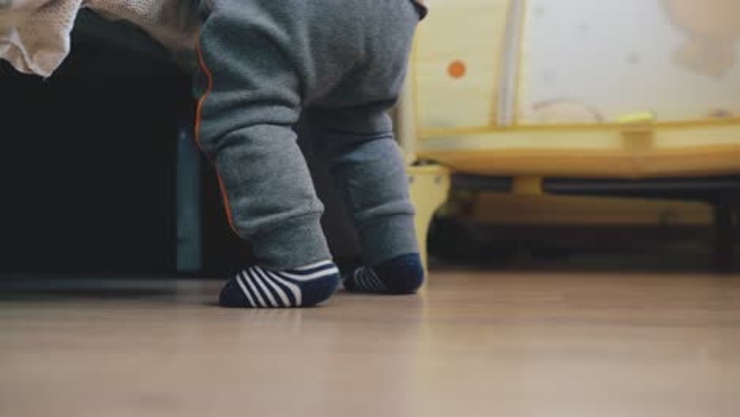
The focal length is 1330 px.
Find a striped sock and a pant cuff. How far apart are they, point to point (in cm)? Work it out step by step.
Striped sock: pixel (280, 286), depth ≈ 121.3 cm
Pant cuff: pixel (291, 244), depth ≈ 121.0 cm
Difference across the image ≈ 4.0 cm
Depth difference = 121.3 - 121.0 = 0.3 cm
Straight-line distance = sqrt(difference across the image^2 + depth difference^2) = sqrt(4.0^2 + 0.3^2) = 4.0 cm
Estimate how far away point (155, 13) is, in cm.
130.9
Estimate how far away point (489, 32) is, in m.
1.733
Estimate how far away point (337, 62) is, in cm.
126.8
